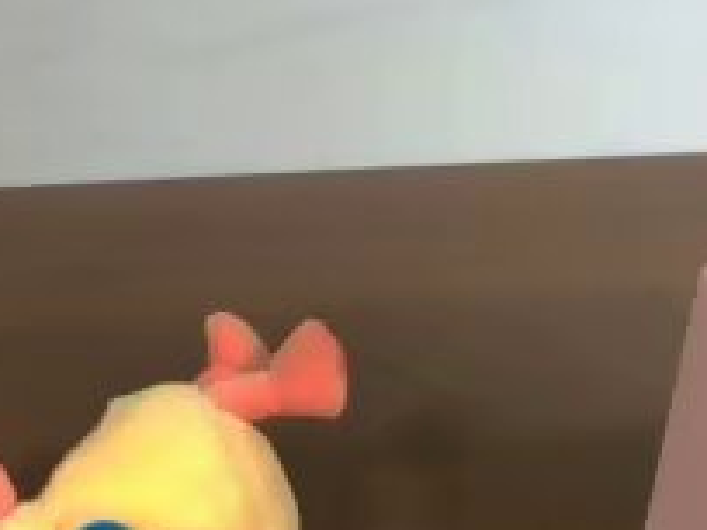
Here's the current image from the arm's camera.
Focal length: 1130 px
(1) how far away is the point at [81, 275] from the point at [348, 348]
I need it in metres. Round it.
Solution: 0.14 metres
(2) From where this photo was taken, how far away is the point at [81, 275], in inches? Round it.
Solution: 21 inches
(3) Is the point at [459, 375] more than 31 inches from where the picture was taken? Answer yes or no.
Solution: no
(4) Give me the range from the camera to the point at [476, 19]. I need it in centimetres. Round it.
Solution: 62 centimetres
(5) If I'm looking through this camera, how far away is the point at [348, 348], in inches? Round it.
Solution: 19 inches
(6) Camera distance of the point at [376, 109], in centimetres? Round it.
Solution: 63 centimetres
